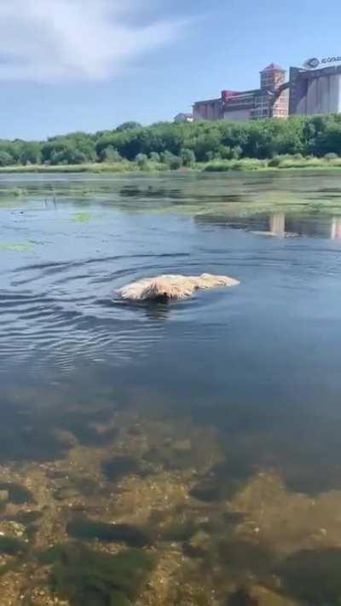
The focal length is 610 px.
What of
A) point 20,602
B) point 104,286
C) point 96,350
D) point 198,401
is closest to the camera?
point 20,602

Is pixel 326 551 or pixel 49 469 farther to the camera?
pixel 49 469

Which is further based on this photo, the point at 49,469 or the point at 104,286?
the point at 104,286

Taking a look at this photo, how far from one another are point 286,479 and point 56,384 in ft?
12.6

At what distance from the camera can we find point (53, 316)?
40.5 feet

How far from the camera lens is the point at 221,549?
522 cm

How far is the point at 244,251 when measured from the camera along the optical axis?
1972 centimetres

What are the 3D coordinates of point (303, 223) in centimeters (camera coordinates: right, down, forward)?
(578, -343, 2631)

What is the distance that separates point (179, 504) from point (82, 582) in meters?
1.29

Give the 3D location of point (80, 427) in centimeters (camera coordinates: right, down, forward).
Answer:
(-109, 151, 738)

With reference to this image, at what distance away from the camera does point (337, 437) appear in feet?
22.9

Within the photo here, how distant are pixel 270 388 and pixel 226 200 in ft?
105

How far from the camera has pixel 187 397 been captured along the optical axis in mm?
8195

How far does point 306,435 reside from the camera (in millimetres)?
7059

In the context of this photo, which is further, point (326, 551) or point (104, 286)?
point (104, 286)

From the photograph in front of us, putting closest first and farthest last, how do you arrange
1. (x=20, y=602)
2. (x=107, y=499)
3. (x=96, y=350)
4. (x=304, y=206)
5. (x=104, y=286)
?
1. (x=20, y=602)
2. (x=107, y=499)
3. (x=96, y=350)
4. (x=104, y=286)
5. (x=304, y=206)

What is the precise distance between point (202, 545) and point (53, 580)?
1.29 meters

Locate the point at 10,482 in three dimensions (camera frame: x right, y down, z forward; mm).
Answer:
(-1631, 1836, 6203)

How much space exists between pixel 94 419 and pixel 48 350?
119 inches

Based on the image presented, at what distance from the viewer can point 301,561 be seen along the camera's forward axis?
507 centimetres

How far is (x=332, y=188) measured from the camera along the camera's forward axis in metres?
47.8

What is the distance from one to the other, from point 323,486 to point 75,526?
247 cm

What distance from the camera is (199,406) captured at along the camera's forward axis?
7.88 m
